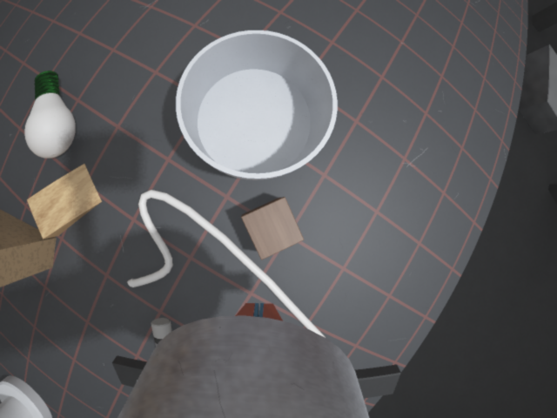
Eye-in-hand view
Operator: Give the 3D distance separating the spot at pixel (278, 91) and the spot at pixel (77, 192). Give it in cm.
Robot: Approx. 19.8 centimetres.
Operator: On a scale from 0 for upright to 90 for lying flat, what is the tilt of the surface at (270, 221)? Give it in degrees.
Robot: Approx. 90°.
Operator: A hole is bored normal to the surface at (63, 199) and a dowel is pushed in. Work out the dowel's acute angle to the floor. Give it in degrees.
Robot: Approx. 69°.
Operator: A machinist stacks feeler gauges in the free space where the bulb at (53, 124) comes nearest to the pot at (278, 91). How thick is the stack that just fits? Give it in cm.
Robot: Approx. 10.7 centimetres.
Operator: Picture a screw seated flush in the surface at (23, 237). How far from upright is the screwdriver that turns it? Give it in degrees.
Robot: Approx. 90°.
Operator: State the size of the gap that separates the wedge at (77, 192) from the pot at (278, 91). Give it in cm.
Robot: Approx. 10.1 centimetres.
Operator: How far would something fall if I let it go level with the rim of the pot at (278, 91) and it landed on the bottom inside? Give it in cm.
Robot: Approx. 5.1 centimetres.
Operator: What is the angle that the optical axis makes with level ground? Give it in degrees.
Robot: Approx. 83°.
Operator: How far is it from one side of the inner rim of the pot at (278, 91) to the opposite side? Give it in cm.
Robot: Approx. 9.9 centimetres.
